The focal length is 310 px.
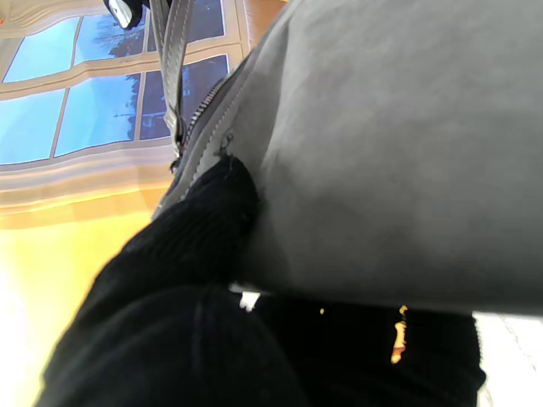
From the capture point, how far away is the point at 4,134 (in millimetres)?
657

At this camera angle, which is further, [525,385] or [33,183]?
[33,183]

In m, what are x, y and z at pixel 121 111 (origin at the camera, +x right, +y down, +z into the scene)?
(-0.339, -0.209, 0.674)

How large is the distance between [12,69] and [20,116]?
0.202 m

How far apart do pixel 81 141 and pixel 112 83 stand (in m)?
0.181

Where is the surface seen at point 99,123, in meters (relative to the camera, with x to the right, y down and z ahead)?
(-0.382, -0.178, 0.659)

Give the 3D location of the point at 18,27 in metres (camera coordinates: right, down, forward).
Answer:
(-0.755, -0.523, 0.858)

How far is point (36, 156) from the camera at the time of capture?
62.2 centimetres

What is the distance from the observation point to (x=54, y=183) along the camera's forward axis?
23.07 inches

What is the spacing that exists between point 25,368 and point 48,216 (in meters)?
0.258

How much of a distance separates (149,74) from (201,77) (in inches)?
5.09

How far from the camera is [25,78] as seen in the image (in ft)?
2.451

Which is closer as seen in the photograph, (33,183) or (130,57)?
(33,183)

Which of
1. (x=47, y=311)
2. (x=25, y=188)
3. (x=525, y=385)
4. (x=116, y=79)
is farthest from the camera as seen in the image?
(x=116, y=79)

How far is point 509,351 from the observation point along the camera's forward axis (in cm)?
30.8

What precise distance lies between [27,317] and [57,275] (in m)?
0.078

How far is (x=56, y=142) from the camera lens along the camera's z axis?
0.637 meters

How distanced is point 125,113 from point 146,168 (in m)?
0.172

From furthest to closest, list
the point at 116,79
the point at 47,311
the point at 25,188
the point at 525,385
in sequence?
1. the point at 116,79
2. the point at 25,188
3. the point at 47,311
4. the point at 525,385

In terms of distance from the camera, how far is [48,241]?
1.731 ft

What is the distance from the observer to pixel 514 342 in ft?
0.986

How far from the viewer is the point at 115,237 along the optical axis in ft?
1.727

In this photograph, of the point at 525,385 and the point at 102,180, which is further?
the point at 102,180
